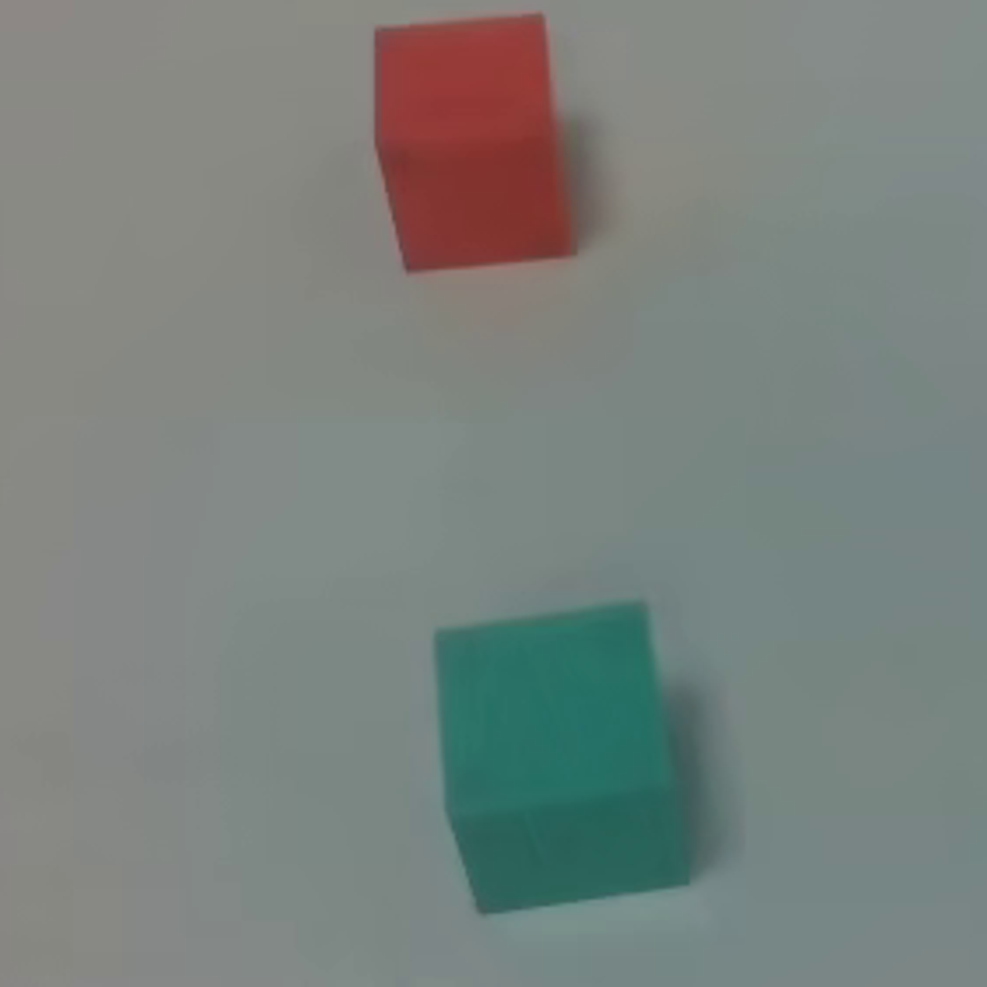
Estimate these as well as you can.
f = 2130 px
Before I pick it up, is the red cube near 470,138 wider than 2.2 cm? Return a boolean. True
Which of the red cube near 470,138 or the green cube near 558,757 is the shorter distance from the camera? The green cube
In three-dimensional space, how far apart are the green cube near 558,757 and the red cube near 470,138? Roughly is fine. 17 cm
